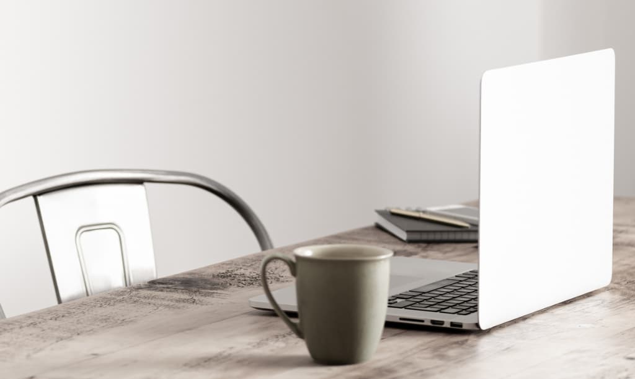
- camera-nearest of the gold pen at (429, 217) and the open laptop at (524, 201): The open laptop
- the green-gray coffee mug at (338, 299) span across: 0.1 m
- range to the dark notebook cover: 1.7 m
- lens-to-laptop keyboard distance: 1.3 m
